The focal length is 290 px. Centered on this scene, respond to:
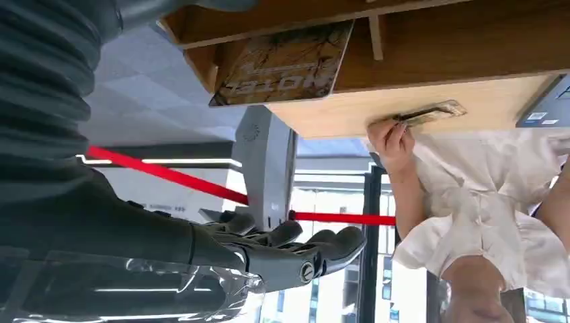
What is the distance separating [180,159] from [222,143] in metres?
0.660

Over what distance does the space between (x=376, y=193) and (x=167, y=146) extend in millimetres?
2751

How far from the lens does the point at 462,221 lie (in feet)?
2.379

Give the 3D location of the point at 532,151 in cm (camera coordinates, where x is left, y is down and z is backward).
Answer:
(-57.2, -2.9, -66.6)

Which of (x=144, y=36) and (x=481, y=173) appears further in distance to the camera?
(x=144, y=36)

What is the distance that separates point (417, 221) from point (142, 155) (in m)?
3.990

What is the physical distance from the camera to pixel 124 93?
2411 mm

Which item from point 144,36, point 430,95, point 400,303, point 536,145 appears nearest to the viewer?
point 430,95

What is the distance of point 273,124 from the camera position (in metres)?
1.399

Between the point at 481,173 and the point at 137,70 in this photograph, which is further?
the point at 137,70

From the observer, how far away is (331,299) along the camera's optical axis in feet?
11.787

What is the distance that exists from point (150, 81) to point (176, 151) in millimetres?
1716

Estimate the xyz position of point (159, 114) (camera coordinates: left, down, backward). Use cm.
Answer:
(120.7, -47.5, -277.6)

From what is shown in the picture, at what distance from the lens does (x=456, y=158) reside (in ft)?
2.357

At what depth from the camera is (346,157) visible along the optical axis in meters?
3.541

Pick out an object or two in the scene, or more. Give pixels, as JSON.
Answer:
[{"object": "printed card", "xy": [286, 64]}]

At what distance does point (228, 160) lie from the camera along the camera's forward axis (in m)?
3.374

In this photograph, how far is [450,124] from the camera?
19.81 inches
